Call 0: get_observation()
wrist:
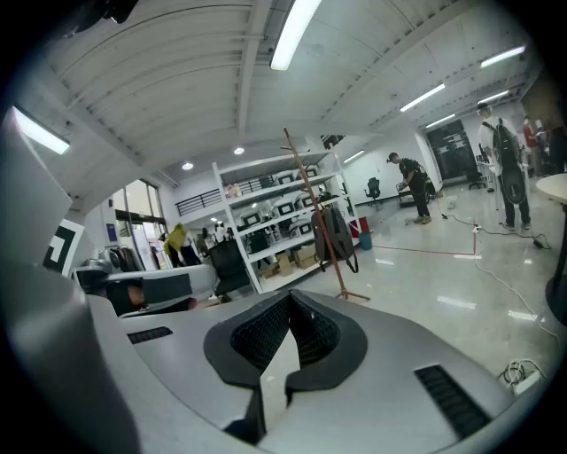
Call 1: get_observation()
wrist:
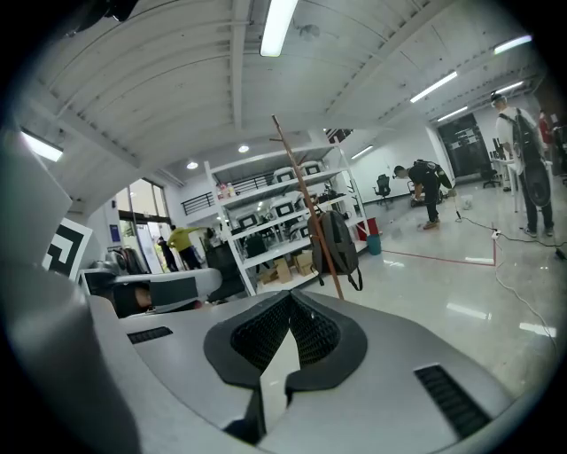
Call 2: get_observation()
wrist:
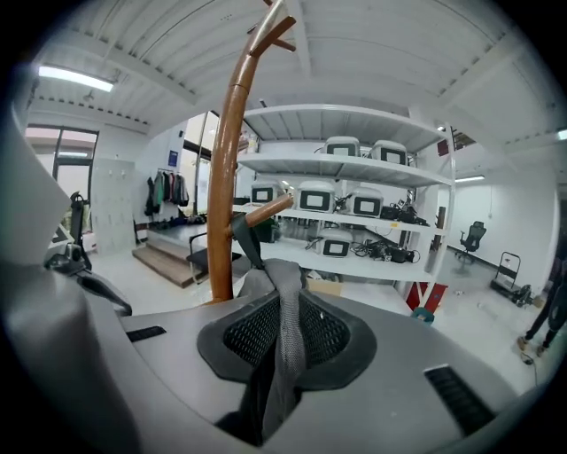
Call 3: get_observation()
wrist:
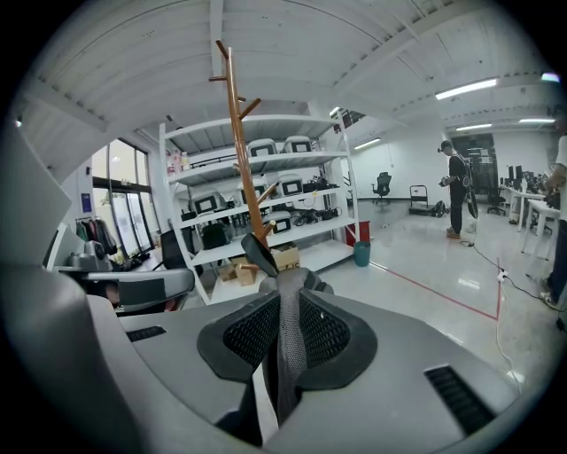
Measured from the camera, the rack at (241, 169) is 0.36 metres away.
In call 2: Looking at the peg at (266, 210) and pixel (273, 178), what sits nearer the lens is the peg at (266, 210).
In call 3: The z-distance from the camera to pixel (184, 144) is 1.10 metres.
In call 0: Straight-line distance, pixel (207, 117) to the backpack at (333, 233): 2.40 metres.
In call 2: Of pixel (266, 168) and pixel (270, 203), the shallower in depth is pixel (270, 203).
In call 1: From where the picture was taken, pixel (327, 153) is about 2.28 metres away.
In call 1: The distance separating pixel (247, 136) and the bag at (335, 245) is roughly 2.34 metres.
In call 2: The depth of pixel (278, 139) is 1.46 metres.
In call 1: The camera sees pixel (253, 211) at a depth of 1.72 metres.
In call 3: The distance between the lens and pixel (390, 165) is 3.73 metres.
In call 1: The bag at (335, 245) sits 0.80 metres from the camera.
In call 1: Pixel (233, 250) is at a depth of 1.45 metres.
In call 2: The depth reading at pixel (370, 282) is 1.49 metres.
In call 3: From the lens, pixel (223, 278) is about 1.48 metres away.
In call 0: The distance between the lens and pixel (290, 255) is 2.20 metres.
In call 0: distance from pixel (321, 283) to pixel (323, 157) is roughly 2.20 metres
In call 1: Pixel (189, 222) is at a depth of 5.48 metres.
